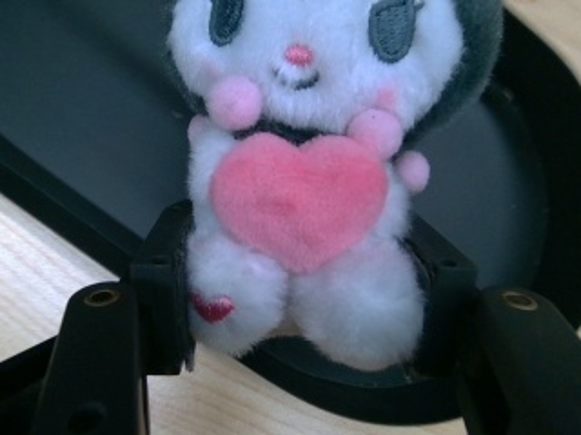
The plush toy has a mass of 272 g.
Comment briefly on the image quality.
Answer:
Slightly soft and low resolution
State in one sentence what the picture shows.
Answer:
The picture shows a white plush toy with a pink heart between black gripper jaws, above a dark tray on a light wooden surface.
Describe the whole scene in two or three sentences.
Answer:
A white plush character with a dark hood and a pink heart on its front is positioned between the two black jaws of a gripper. Behind it is a dark tray with a rounded end, resting on a light wood-grain surface.
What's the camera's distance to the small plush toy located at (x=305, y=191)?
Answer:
0.070 meters.
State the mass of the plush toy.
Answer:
272 g
